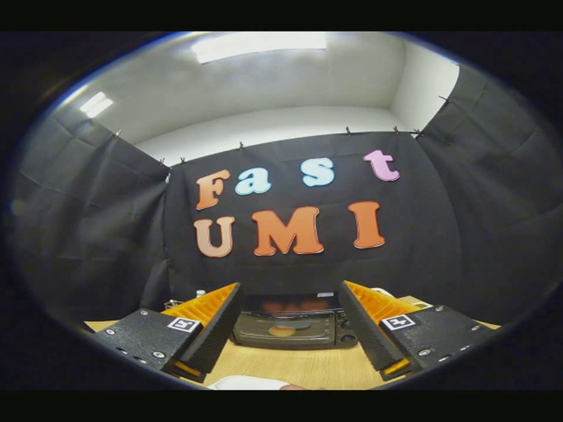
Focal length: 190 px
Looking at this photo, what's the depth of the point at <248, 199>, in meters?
around 1.122 meters
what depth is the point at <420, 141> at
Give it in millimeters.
around 967 millimeters
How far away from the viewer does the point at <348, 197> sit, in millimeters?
around 997 millimeters
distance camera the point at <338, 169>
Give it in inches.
around 41.5 inches
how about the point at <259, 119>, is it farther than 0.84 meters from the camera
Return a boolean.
true
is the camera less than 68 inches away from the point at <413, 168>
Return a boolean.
true
